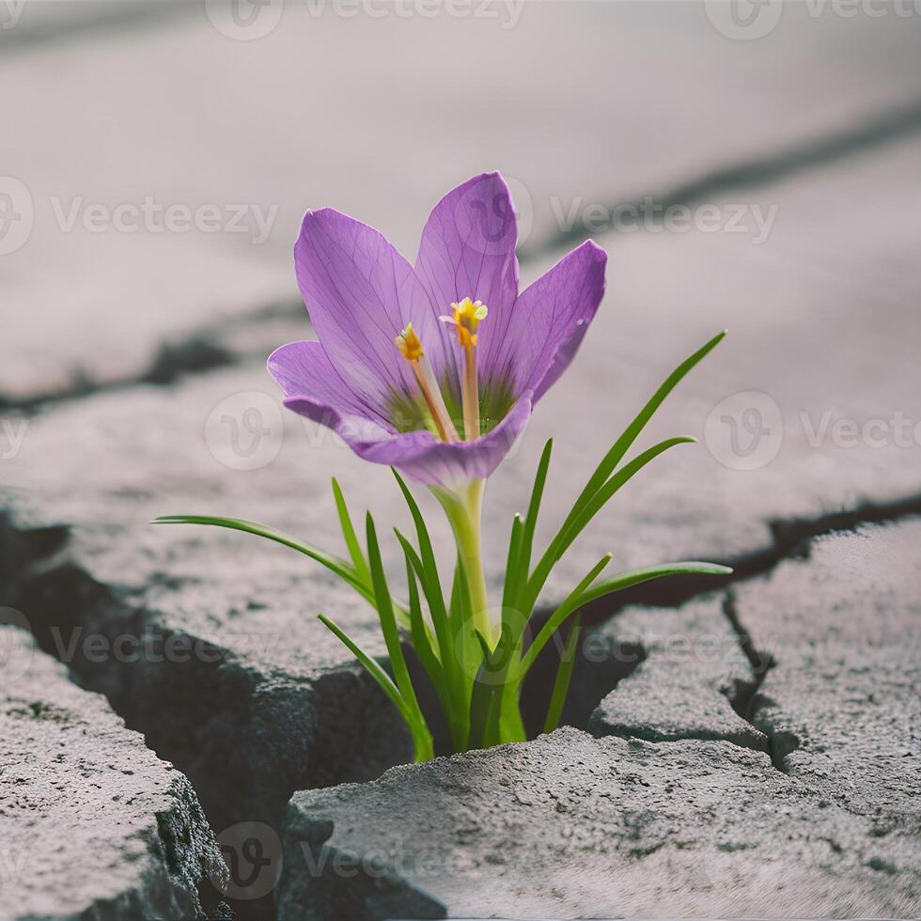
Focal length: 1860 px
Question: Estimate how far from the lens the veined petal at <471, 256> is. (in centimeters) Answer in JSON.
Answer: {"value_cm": 27.6}

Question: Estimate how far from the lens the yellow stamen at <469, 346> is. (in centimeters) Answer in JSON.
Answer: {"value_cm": 26.7}

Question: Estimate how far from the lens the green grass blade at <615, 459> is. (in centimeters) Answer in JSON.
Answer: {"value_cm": 28.0}

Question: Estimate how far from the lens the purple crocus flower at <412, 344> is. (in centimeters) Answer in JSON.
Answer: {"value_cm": 26.7}

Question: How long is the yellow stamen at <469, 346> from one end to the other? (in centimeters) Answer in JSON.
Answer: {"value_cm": 2.0}

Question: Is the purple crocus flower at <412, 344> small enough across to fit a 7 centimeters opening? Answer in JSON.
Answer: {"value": true}

